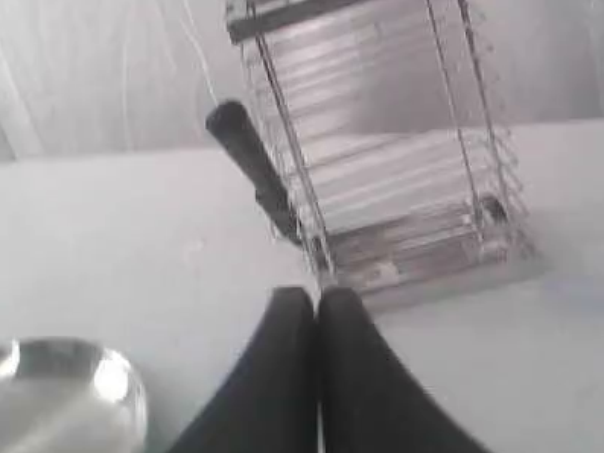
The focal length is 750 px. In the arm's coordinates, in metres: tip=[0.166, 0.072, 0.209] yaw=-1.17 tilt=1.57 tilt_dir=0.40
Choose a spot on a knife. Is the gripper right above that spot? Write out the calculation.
Knife: at (251, 167)
Where the gripper would land: below the image
Error right in the image ≈ -0.050 m
Error up in the image ≈ 0.341 m
Image right, in the arm's axes = (cos(yaw), sin(yaw)) = (cos(-1.17), sin(-1.17)) = (0.390, -0.921)
Image up, in the arm's axes = (-sin(yaw), cos(yaw)) = (0.921, 0.390)
Move = error right × image right + error up × image up = -0.050 × (0.390, -0.921) + 0.341 × (0.921, 0.390) = (0.295, 0.179) m
New position = tip + move = (0.166, 0.072) + (0.295, 0.179) = (0.461, 0.251) m
Length of the move = √(0.295² + 0.179²) = 0.345 m
Lined up (within 0.02 m)? 0.345 ≥ 0.02, so no
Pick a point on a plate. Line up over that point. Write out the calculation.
Plate: at (43, 412)
Where the gripper would land: below the image
Error right in the image ≈ -0.210 m
Error up in the image ≈ 0.290 m
Image right, in the arm's axes = (cos(yaw), sin(yaw)) = (cos(-1.17), sin(-1.17)) = (0.390, -0.921)
Image up, in the arm's axes = (-sin(yaw), cos(yaw)) = (0.921, 0.390)
Move = error right × image right + error up × image up = -0.210 × (0.390, -0.921) + 0.290 × (0.921, 0.390) = (0.185, 0.307) m
New position = tip + move = (0.166, 0.072) + (0.185, 0.307) = (0.351, 0.379) m
Length of the move = √(0.185² + 0.307²) = 0.358 m
Lined up before the move (within 0.02 m)? 0.358 ≥ 0.02, so no
